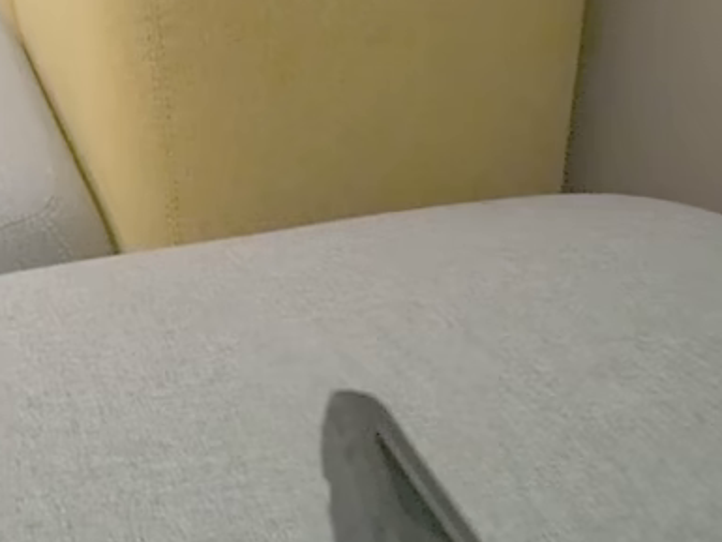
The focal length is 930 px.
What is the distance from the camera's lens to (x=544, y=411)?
12.71 inches

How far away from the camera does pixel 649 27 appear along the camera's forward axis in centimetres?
63.0

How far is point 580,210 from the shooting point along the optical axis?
1.728ft

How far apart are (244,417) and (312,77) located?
0.323 meters

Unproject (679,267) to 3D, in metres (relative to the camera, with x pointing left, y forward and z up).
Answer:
(-0.131, 0.437, 0.000)

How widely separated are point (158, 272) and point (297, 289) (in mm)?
73

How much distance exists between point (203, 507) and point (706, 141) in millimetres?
446

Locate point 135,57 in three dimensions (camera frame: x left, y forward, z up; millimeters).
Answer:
(140, 578, 135)

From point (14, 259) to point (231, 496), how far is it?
0.405 m

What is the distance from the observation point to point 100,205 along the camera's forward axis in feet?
2.359

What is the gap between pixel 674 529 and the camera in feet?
0.899

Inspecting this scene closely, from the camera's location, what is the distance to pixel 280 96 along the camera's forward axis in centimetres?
58.7

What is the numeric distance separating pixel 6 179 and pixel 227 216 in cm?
18.5

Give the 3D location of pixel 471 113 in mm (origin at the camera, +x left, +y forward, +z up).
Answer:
(-67, 642, 100)

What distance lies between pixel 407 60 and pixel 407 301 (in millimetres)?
253

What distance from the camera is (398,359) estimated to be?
35.2 centimetres

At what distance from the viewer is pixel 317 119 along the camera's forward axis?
0.601 metres

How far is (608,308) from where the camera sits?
0.396 m
